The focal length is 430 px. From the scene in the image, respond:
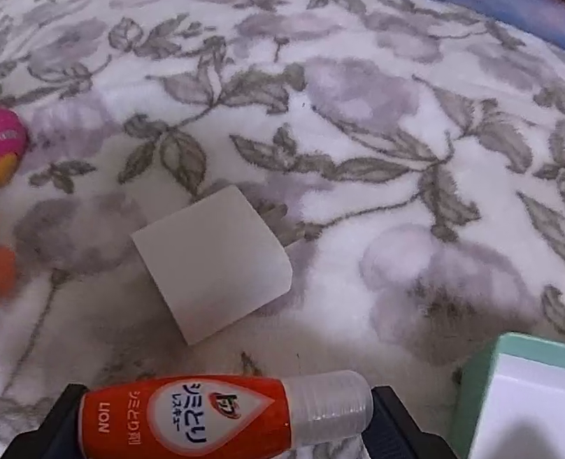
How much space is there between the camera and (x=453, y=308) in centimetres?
15.2

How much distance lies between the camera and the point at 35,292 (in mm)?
154

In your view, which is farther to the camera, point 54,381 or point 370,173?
point 370,173

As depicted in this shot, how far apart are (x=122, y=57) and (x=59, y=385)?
7.97 inches

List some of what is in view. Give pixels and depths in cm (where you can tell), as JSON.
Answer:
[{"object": "clear cap", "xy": [331, 409]}, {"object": "white block", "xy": [210, 265], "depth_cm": 13.3}]

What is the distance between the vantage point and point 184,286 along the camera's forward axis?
12.8cm

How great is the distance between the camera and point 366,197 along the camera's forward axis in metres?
0.180

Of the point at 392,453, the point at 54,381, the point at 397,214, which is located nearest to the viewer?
the point at 392,453

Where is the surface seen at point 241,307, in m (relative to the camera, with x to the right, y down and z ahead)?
(-0.013, 0.025, 0.135)

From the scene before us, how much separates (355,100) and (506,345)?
138 mm

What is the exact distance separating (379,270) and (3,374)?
152mm

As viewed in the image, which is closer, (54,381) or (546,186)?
(54,381)

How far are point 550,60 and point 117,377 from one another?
33.6 cm

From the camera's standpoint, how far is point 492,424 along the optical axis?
12.6 centimetres

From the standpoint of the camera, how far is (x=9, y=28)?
0.293 m

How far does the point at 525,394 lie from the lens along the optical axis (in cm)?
13.0

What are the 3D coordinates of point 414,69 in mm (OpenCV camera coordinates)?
(79, -94, 233)

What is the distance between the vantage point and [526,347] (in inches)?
4.57
